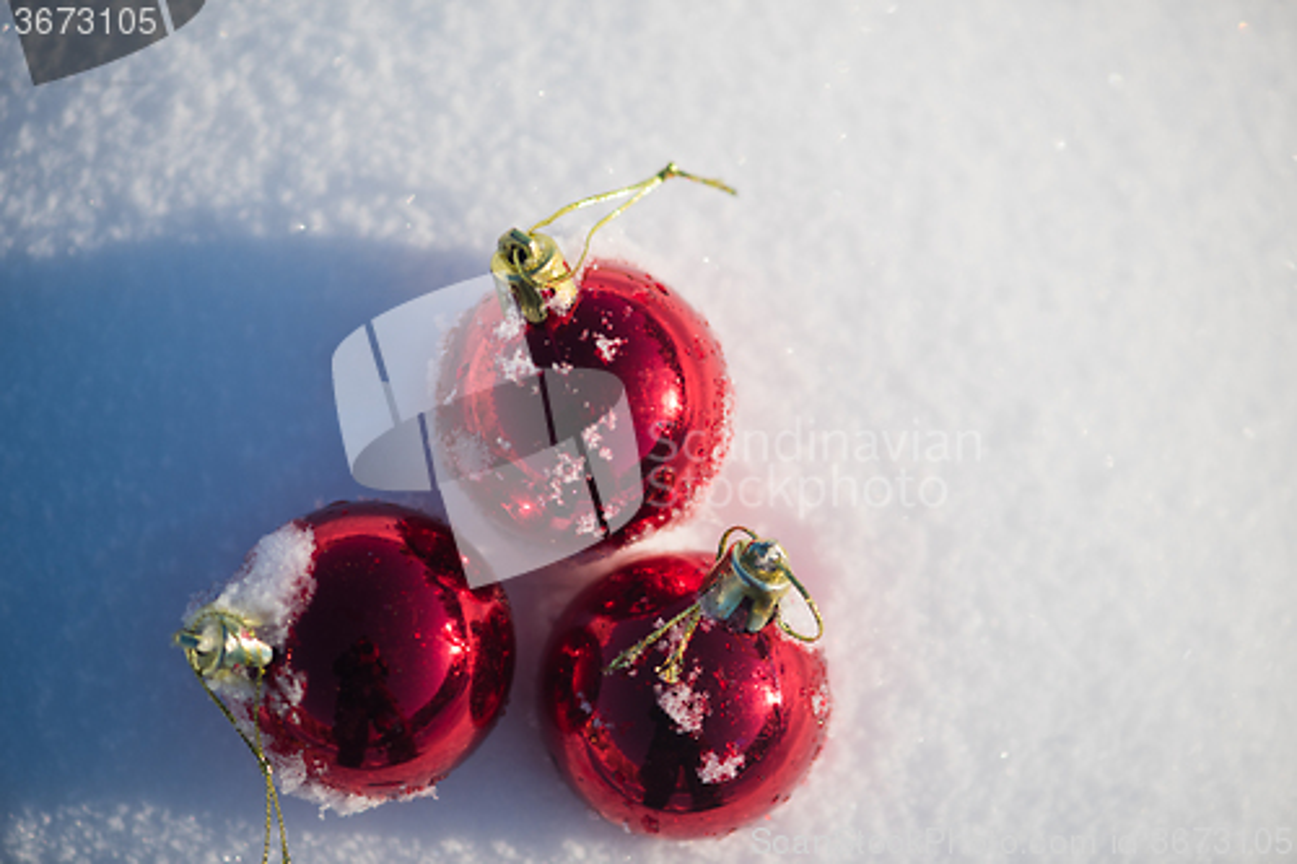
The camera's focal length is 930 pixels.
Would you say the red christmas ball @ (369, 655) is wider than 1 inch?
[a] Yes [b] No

[a]

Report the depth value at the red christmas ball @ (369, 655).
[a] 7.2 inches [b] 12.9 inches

[a]

